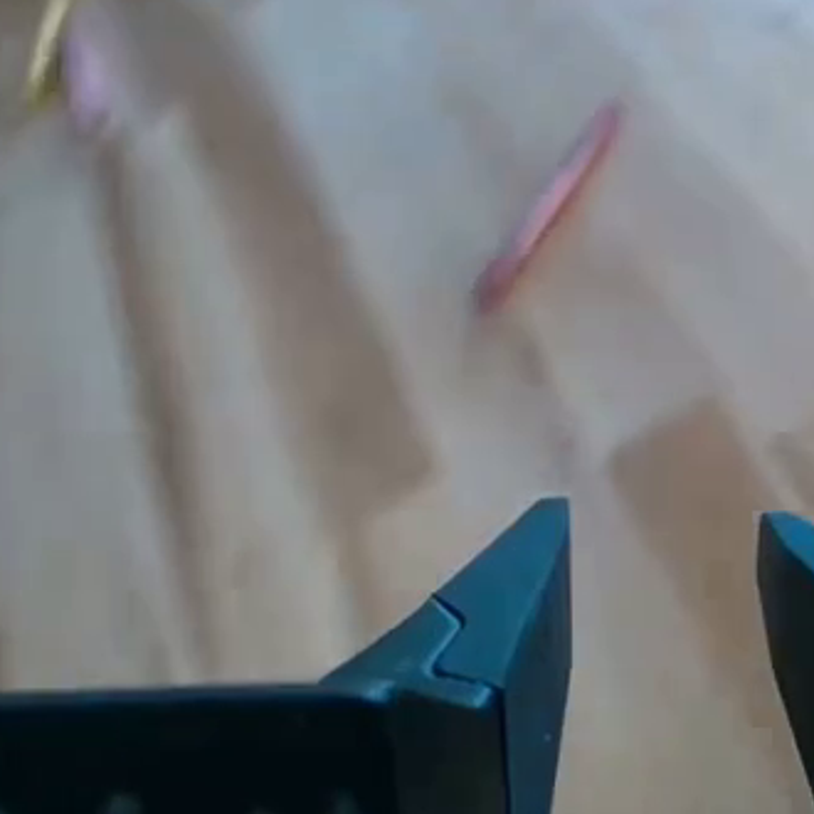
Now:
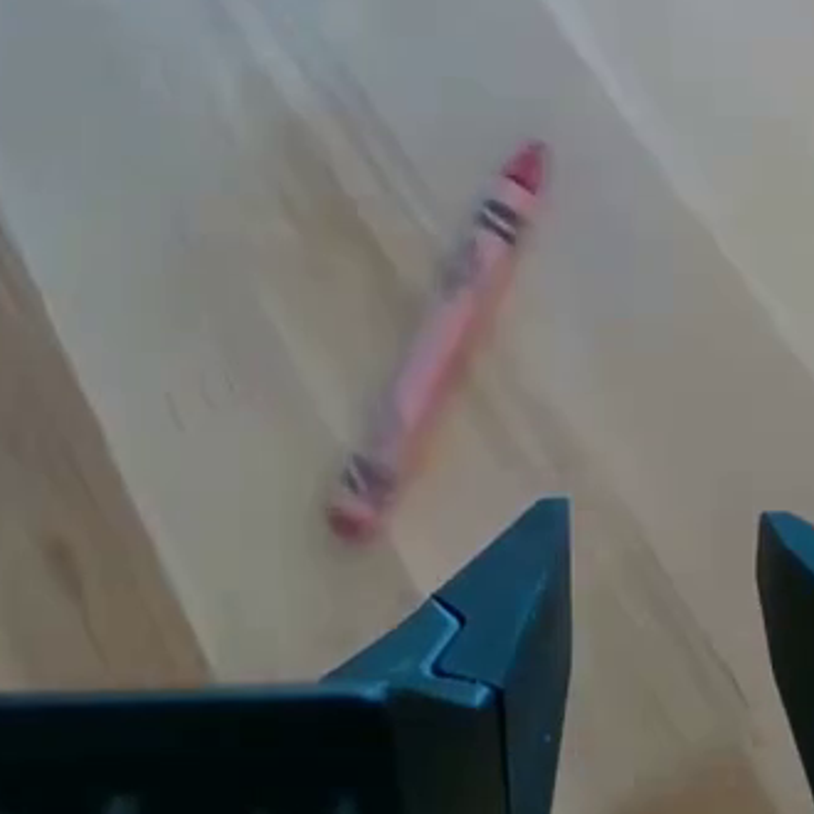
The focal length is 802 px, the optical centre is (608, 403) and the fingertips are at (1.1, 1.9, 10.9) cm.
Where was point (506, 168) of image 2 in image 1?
[597, 116]
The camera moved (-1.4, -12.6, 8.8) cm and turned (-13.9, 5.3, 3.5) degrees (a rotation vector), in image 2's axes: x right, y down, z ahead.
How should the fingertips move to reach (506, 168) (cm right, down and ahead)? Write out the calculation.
Same point in image 1: (597, 116)
Lens distortion: small
Without the rotation = (597, 116) rotated by (13.9, -5.3, -3.5) degrees = (489, -129)
Parallax in y = -129 - 168 = -297 px
Pixels from centre = -129 - 403 = -532 px
Depth = (focal length * move down - pixels from centre * move ahead) / parallax = (802 * (-12.6) - (-532) * 8.8) / (-297) = (-10105.2 - (-4681.6)) / (-297) = -5423.6 / (-297) = 18.3 cm
Right of the camera = (x - centre x) * depth / focal length = (506 - 608) * 18.3 / 802 = -2.3 cm
Down from the camera = (y - centre y) * depth / focal length = (168 - 403) * 18.3 / 802 = -5.4 cm
From the fingertips = (right, down, depth) - fingertips = (-2.3, -5.4, 18.3) - (1.1, 1.9, 10.9) = (-3.4, -7.3, 7.4) cm
Between the fingers? no
